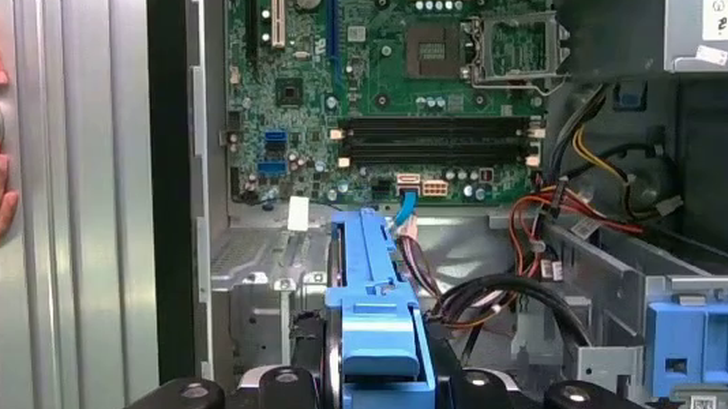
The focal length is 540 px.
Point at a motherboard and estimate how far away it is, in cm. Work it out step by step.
Pixel: (396, 47)
Endpoints: (227, 43), (562, 47)
Span in pixels = √((562 − 227)² + (47 − 43)²) = 335 px
True span ≈ 24.9 cm
Depth = focal length × true span / span in pixels = 540 × 24.9 / 335 = 40.1 cm
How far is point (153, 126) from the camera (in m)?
0.266
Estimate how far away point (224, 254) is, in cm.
35.4
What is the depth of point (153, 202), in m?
0.268
